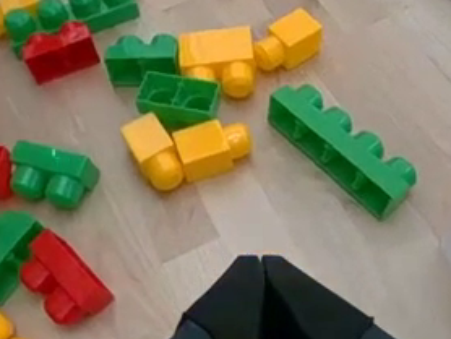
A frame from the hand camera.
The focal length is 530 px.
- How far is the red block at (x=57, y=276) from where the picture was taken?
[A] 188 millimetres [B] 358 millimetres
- [B]
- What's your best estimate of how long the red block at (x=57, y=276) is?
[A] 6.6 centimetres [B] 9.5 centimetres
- [A]
